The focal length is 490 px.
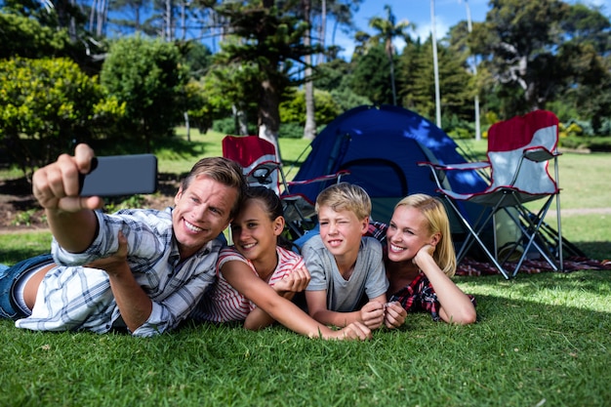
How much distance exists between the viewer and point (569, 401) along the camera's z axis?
1322mm

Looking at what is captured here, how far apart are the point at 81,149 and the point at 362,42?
36.7m

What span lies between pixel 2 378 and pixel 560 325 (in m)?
2.08

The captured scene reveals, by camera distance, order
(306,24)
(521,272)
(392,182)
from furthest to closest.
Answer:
(306,24) > (392,182) > (521,272)

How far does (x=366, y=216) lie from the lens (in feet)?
7.22

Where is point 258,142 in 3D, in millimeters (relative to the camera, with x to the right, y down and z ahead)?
(-431, -552, 4504)

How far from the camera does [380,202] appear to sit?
16.2ft

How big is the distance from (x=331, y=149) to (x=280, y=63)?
20.8 feet

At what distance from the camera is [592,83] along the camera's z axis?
23.1m

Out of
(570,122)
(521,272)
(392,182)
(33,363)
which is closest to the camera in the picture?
(33,363)

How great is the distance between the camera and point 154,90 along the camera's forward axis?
10820 millimetres

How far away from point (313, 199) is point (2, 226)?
566 cm

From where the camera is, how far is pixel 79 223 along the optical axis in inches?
48.4

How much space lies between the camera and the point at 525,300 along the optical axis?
8.91ft

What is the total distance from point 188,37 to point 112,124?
10.8 feet

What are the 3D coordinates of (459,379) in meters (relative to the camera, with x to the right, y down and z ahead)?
(0.46, 0.53, 1.48)

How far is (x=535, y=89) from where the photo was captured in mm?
23703

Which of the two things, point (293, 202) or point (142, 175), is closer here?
point (142, 175)

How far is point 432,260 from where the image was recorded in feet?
7.30

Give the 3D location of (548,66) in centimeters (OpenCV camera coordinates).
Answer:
(1137, -640, 2316)

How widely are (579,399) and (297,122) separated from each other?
931 inches

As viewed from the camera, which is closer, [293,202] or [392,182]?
[293,202]

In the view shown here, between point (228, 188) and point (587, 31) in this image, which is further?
point (587, 31)
